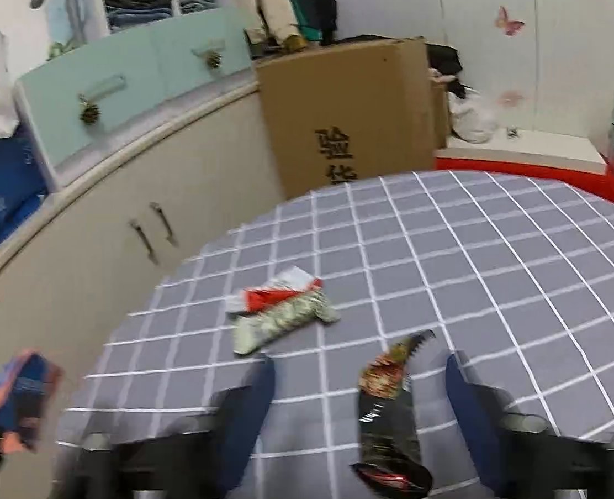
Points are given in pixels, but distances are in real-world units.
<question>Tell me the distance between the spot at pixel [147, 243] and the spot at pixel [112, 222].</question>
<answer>Around 10.8 cm, point to point.</answer>
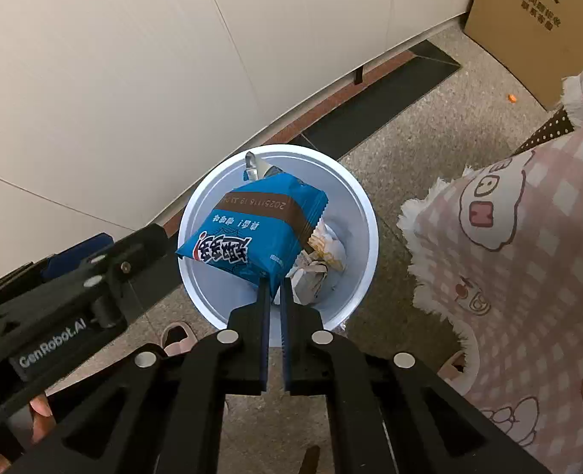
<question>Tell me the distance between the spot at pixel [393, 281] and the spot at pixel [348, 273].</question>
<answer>Around 14.5 cm, point to point.</answer>
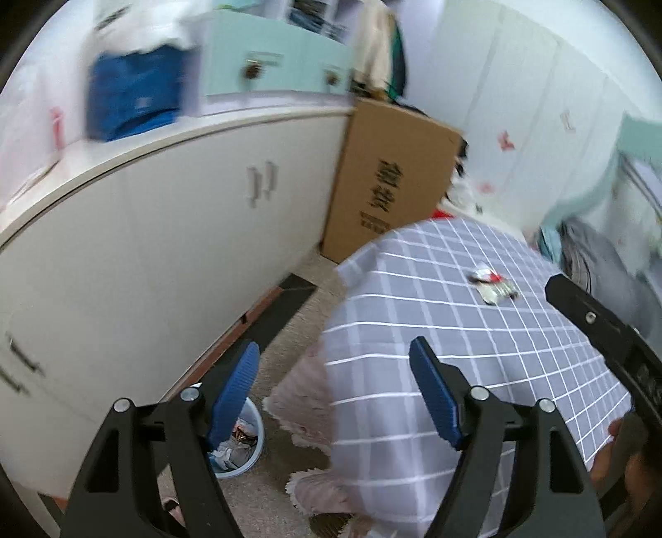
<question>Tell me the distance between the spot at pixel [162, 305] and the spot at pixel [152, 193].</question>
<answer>Around 28.1 cm, point to point.</answer>
